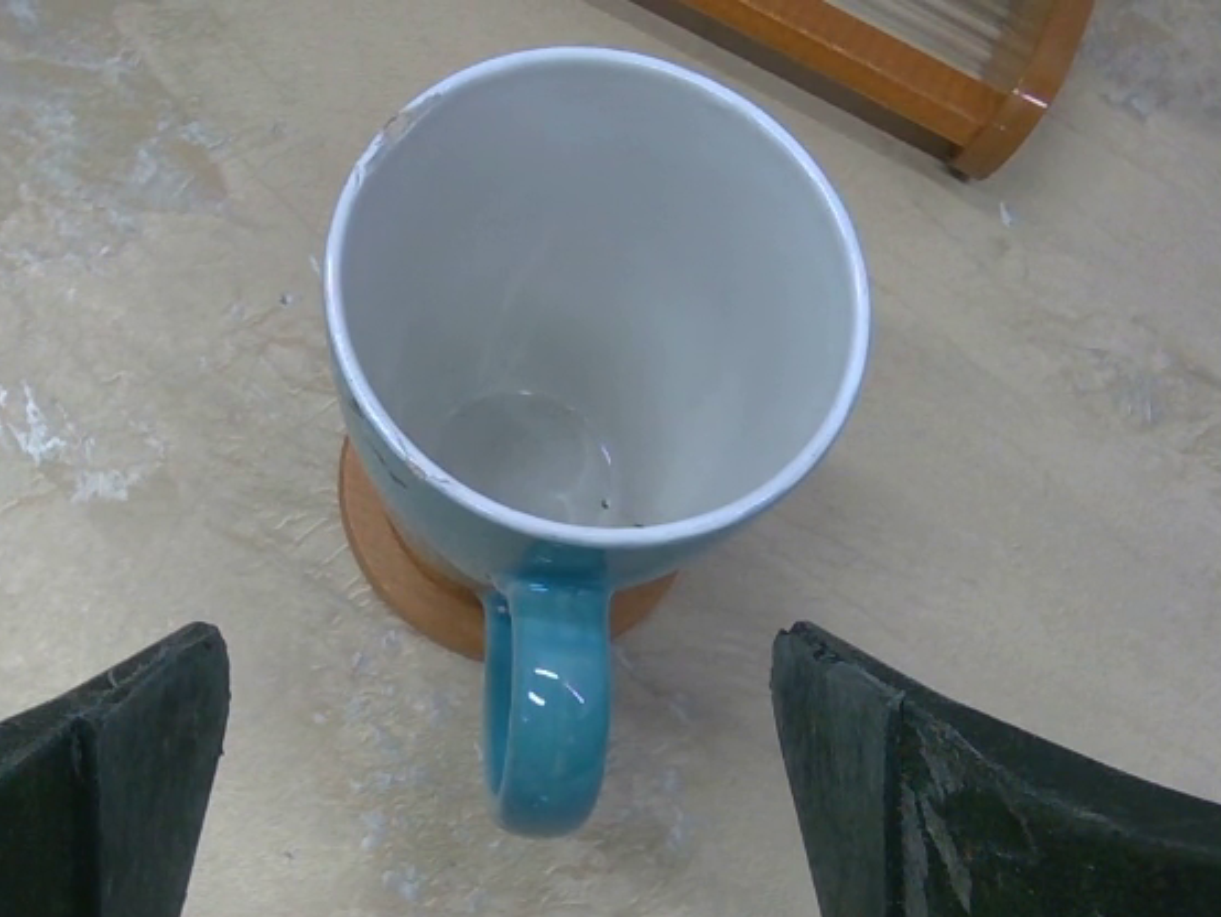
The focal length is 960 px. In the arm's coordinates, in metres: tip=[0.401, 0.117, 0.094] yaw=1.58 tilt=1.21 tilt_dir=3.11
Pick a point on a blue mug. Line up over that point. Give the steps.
Blue mug: pixel (593, 287)
Where the gripper would land: (499, 642)
Gap right in the picture ≈ 0.021 m
Gap up in the picture ≈ 0.078 m
Picture right, in the arm's axes = (cos(yaw), sin(yaw)) = (cos(1.58), sin(1.58)) = (-0.009, 1.000)
Picture up, in the arm's axes = (-sin(yaw), cos(yaw)) = (-1.000, -0.009)
Move = gap right * picture right + gap up * picture up = 0.021 * (-0.009, 1.000) + 0.078 * (-1.000, -0.009) = (-0.078, 0.020) m
Target = tip + move = (0.401, 0.117) + (-0.078, 0.020) = (0.323, 0.137) m
Distance to move = sqrt((-0.078)^2 + 0.020^2) = 0.081 m
Lined up already (within 0.02 m)? 0.081 >= 0.02, so no
